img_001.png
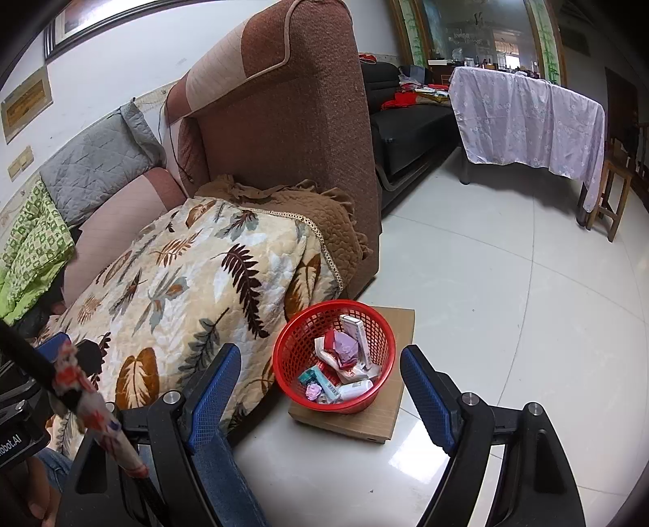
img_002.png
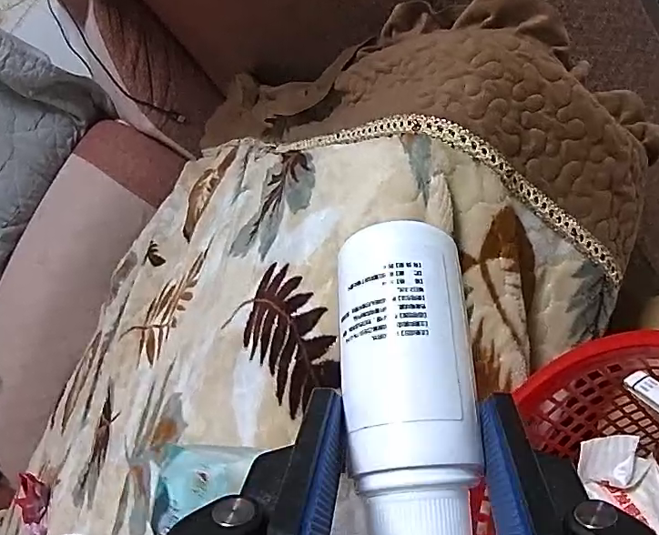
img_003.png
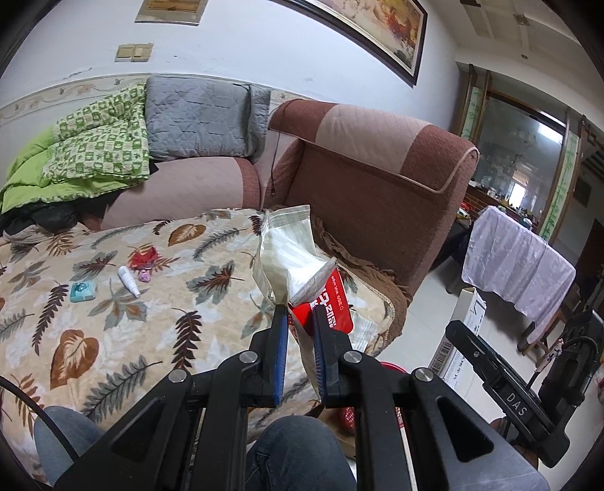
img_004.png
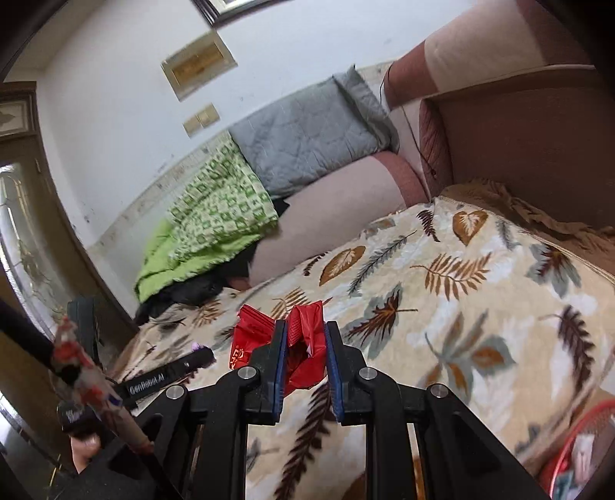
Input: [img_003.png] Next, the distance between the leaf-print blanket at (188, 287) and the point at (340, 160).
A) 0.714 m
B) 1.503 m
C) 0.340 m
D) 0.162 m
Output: A
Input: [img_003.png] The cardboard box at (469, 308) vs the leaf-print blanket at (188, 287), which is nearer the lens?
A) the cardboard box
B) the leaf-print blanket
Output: A
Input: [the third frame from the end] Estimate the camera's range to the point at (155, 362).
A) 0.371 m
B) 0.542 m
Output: B
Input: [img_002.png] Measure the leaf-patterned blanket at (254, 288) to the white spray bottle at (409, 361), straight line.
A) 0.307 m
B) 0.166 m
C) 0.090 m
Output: A
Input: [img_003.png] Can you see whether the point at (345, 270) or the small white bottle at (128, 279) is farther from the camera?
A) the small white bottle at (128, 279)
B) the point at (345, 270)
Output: B
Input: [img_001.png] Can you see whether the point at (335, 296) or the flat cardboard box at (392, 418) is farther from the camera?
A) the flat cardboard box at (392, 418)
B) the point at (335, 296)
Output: B
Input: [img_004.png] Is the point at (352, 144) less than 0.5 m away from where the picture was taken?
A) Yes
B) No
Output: B
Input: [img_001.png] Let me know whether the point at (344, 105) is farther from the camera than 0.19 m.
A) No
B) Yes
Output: B
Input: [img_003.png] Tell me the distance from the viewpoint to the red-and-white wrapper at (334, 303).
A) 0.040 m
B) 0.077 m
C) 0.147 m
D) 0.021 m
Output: C
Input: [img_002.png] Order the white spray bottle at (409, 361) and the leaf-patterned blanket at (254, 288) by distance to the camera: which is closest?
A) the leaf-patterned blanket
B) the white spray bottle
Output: B
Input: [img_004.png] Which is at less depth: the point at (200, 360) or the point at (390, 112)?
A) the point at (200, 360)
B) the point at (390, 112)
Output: A
